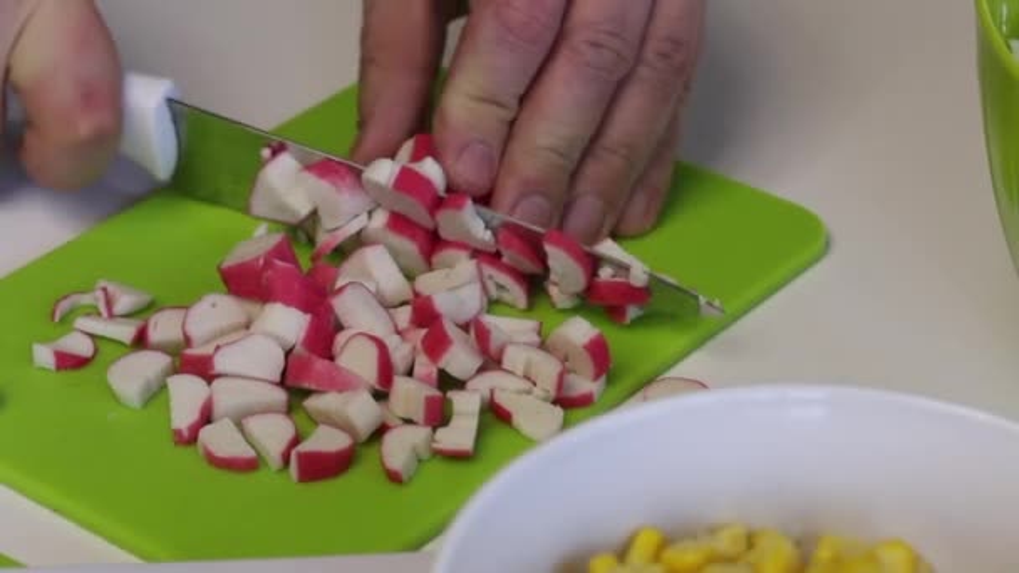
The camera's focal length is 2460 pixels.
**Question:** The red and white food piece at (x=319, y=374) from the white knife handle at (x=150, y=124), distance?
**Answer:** The distance is about 96 mm.

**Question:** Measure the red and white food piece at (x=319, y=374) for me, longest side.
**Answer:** Maybe 20 mm.

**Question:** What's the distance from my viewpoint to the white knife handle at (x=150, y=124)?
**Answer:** I'd estimate 633 mm.

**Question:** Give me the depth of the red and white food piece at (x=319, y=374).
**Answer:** The red and white food piece at (x=319, y=374) sits about 577 mm away.

